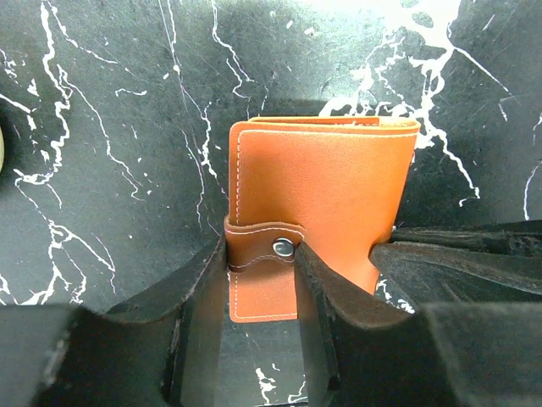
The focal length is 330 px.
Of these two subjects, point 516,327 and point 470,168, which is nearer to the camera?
point 516,327

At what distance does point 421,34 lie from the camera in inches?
5.00

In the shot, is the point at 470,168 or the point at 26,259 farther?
the point at 26,259

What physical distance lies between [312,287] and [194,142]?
8.6 centimetres

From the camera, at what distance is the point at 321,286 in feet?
0.303

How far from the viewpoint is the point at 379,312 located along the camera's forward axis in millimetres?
72

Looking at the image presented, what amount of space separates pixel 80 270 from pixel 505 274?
0.196 metres

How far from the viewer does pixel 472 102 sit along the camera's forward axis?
13.9cm

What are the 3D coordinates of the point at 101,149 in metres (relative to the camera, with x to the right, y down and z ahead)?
(-0.074, -0.025, 0.149)

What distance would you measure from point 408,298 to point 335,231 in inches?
1.80

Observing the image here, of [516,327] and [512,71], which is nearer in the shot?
[516,327]

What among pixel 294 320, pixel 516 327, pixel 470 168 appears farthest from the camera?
pixel 294 320

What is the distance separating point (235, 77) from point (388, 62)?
6.1cm

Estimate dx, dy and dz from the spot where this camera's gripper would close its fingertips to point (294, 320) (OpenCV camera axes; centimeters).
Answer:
(2.0, 5.1, 5.4)

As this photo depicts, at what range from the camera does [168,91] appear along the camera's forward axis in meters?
0.137

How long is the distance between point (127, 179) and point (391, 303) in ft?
0.533

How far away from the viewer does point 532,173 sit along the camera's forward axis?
0.510 ft

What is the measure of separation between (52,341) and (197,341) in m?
0.057

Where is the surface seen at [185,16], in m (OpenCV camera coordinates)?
(-0.030, -0.071, 0.124)

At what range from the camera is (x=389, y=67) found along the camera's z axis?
133 millimetres

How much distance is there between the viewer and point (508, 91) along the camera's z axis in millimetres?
137

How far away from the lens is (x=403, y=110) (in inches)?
5.56

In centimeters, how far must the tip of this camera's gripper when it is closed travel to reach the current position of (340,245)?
3.7

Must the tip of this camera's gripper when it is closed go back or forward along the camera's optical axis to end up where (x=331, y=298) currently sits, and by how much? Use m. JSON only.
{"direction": "back", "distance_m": 0.066}

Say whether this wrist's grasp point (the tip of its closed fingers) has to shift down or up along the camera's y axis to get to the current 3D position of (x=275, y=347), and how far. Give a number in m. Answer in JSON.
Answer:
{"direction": "down", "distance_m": 0.073}

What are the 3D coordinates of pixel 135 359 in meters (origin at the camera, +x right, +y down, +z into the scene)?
(-0.020, 0.024, 0.052)

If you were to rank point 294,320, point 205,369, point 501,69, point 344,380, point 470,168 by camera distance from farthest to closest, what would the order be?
point 294,320 > point 470,168 > point 501,69 > point 205,369 > point 344,380
